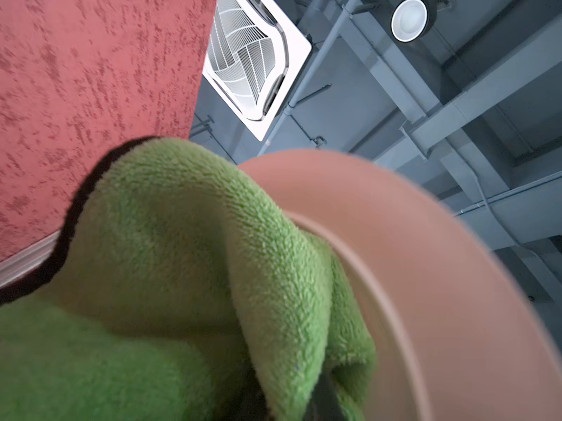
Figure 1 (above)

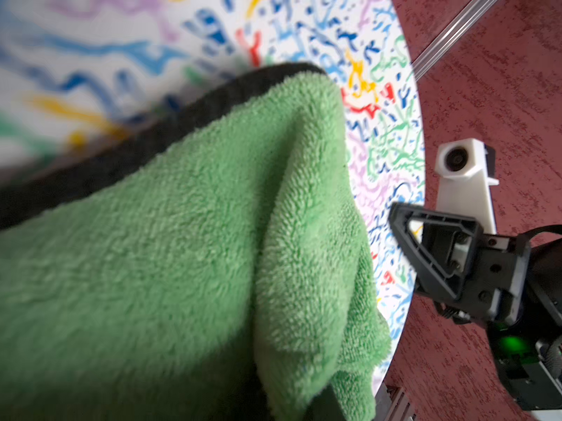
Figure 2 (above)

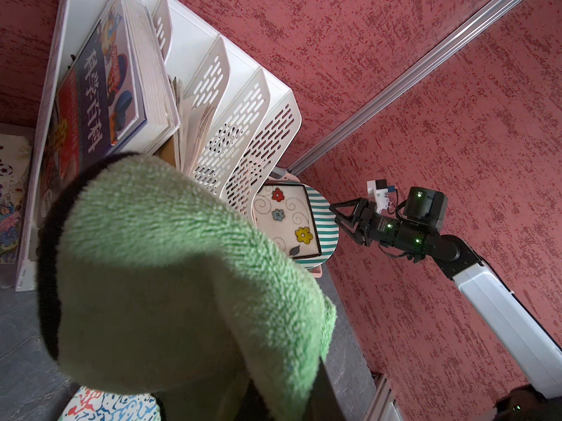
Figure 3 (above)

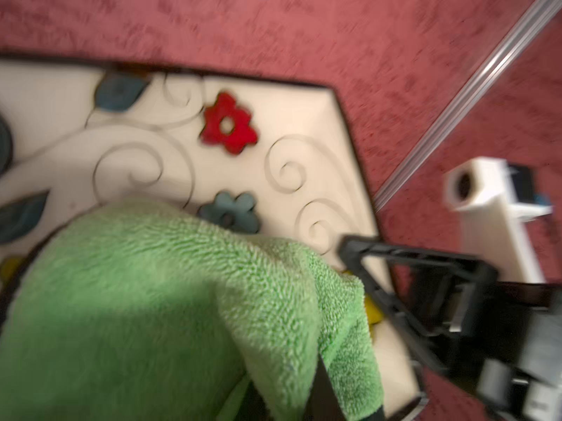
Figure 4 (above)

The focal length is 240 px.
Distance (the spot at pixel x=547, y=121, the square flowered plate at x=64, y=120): 748 mm.
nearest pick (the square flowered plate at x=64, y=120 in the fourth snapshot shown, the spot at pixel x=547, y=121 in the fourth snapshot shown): The square flowered plate at x=64, y=120 in the fourth snapshot shown.
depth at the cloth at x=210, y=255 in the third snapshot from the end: 65 mm.
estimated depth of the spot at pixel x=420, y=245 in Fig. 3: 451 mm.
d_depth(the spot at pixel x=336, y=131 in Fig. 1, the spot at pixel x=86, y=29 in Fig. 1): 2276 mm.
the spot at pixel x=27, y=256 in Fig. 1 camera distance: 574 mm.
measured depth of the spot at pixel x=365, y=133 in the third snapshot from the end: 139 mm.
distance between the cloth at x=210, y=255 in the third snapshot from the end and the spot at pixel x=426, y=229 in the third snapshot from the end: 201 mm.
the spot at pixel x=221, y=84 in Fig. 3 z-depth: 321 mm.
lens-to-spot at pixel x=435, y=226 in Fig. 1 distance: 92 mm.
